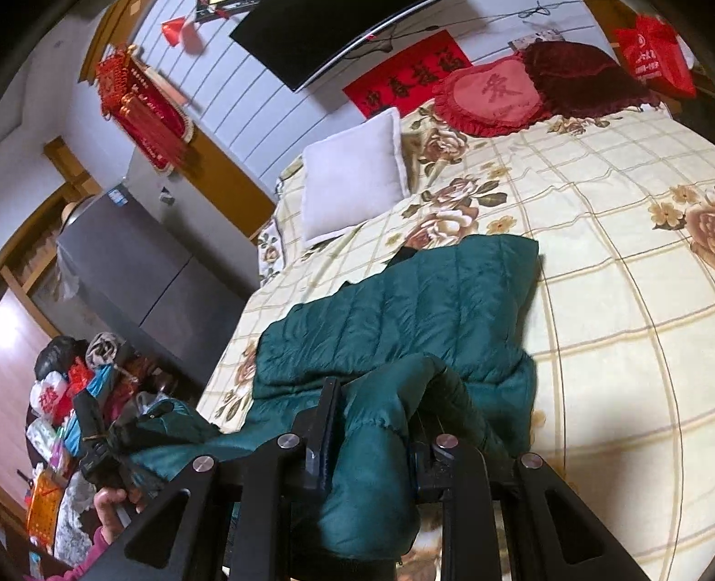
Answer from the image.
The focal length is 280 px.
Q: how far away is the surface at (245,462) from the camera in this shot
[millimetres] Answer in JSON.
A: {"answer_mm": 69}
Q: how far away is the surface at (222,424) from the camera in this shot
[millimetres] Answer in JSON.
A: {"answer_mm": 547}
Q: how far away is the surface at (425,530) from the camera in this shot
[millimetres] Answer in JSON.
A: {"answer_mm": 169}
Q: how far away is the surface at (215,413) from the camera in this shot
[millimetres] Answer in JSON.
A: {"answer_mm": 615}
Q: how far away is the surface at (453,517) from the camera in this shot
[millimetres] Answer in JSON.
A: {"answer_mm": 45}
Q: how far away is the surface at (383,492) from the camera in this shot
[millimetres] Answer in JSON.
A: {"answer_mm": 60}
